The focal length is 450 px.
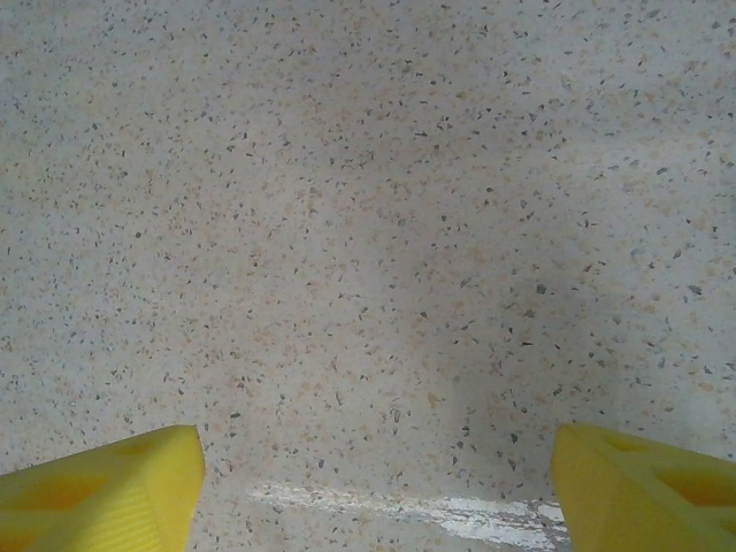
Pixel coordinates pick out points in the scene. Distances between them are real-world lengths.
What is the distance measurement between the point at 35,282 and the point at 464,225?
25.2cm

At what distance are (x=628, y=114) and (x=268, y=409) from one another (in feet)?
0.628

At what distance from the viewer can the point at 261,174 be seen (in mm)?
217

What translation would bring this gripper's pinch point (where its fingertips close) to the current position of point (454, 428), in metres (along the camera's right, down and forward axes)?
(0.032, 0.024, 0.086)

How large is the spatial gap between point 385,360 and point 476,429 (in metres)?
0.045

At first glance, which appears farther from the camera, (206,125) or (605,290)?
(206,125)

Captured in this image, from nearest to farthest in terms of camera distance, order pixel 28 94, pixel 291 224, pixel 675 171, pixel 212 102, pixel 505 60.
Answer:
pixel 675 171
pixel 505 60
pixel 291 224
pixel 212 102
pixel 28 94

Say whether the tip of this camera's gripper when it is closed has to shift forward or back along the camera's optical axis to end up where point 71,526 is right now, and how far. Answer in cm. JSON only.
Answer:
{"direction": "back", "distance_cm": 3.6}

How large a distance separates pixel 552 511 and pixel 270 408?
0.404 ft

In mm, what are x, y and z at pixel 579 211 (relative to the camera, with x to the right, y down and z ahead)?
(79, -26, 169)

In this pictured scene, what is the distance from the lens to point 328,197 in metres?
0.204

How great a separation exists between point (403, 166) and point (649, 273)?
4.05 inches

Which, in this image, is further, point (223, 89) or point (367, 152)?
point (223, 89)

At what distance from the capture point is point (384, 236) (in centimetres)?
19.4

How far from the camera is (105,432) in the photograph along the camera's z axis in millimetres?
239

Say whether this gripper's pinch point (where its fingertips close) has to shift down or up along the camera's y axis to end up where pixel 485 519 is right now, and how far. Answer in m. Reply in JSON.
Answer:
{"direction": "down", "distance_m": 0.057}

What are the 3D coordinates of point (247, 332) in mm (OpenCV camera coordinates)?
(-58, 25, 213)

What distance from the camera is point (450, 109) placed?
0.188 meters

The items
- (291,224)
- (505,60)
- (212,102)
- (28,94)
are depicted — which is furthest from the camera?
(28,94)

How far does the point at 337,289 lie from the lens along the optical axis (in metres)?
0.200

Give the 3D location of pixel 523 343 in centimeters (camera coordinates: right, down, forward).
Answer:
(5.9, 2.4, 17.2)

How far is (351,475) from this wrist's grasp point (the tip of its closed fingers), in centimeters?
11.0

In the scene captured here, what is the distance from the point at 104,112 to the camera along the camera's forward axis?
25.5cm

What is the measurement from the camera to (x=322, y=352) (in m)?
0.200

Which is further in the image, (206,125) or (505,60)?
(206,125)

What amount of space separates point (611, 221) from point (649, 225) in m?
0.012

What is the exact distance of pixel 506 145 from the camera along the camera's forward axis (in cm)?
17.9
